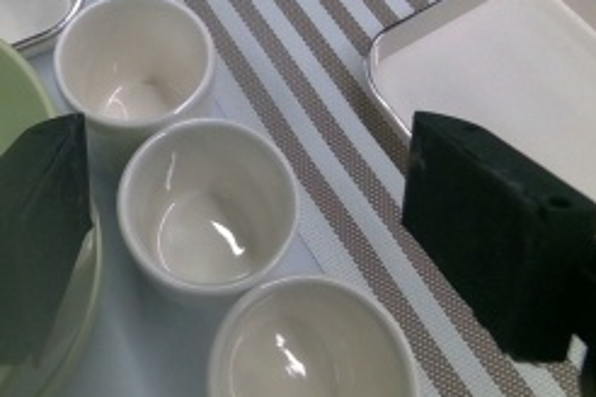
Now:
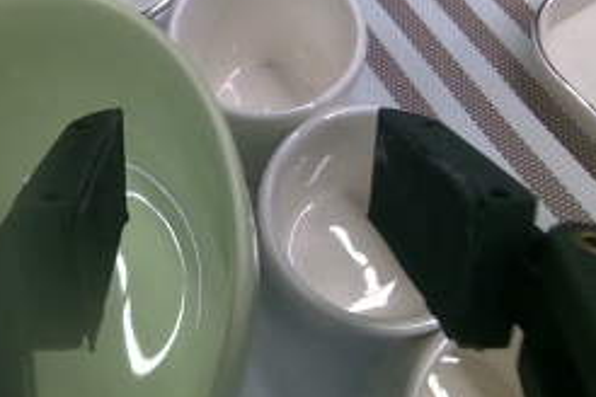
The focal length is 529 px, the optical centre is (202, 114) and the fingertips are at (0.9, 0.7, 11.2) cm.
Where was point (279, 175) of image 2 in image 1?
[137, 177]
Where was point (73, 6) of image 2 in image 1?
out of view
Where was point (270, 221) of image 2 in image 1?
[127, 217]
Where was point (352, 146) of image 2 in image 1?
[205, 152]
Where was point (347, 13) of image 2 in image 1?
[202, 43]
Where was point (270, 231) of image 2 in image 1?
[127, 226]
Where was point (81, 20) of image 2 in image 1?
out of view
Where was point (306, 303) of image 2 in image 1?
[166, 287]
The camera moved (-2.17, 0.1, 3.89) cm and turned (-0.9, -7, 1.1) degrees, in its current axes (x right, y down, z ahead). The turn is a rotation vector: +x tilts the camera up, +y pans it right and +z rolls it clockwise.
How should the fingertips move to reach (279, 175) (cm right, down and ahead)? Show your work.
Same point in image 1: (137, 177)
Lens distortion: small
With the camera's turn undone = (137, 177) rotated by (0.9, 7, -1.1) degrees = (203, 169)
Parallax in x = 203 - 279 = -76 px
Pixels from centre = 203 - 202 = 1 px
Depth = (focal length * move right - pixels from centre * move ahead) / parallax = (529 * (-2.17) - 1 * 3.89) / (-76) = (-1147.93 - 3.89) / (-76) = -1151.82 / (-76) = 15.2 cm
Right of the camera = (x - centre x) * depth / focal length = (279 - 202) * 15.2 / 529 = 2.2 cm
Down from the camera = (y - centre y) * depth / focal length = (175 - 114) * 15.2 / 529 = 1.8 cm
From the fingertips = (right, down, depth) - fingertips = (2.2, 1.8, 15.2) - (0.9, 0.7, 11.2) = (1.3, 1.1, 4.0) cm
Would closing now pinch that exact spot? no
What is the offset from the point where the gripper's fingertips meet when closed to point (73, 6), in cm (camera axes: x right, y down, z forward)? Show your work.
Same point in image 1: out of view, so can't triangulate
Estimated depth ~ 12.0 cm
Right of the camera = (x - centre x) * depth / focal length = (73 - 202) * 12.0 / 529 = -2.9 cm
Down from the camera = (y - centre y) * depth / focal length = (6 - 114) * 12.0 / 529 = -2.4 cm
From the fingertips = (right, down, depth) - fingertips = (-2.9, -2.4, 12.0) - (0.9, 0.7, 11.2) = (-3.8, -3.1, 0.8) cm
Would closing now pinch that exact spot? no
